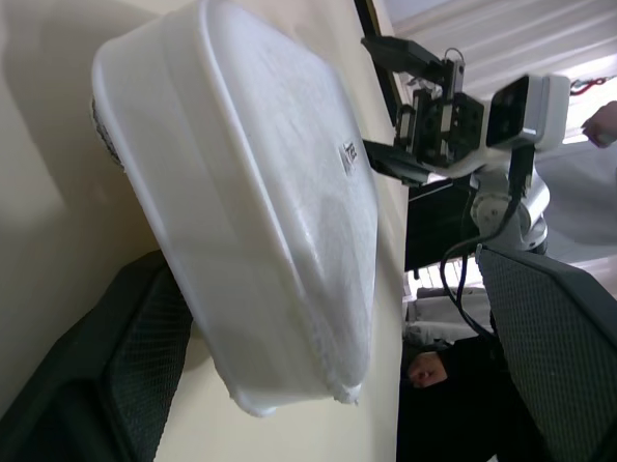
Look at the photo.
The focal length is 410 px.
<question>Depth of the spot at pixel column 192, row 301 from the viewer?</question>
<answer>7.4 cm</answer>
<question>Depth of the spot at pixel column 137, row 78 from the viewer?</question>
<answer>6.6 cm</answer>
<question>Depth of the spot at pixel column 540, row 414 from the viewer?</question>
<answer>7.3 cm</answer>
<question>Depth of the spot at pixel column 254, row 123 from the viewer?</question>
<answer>6.7 cm</answer>
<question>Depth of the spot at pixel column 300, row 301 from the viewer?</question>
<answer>7.0 cm</answer>
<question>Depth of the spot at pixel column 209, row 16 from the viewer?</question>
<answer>6.5 cm</answer>
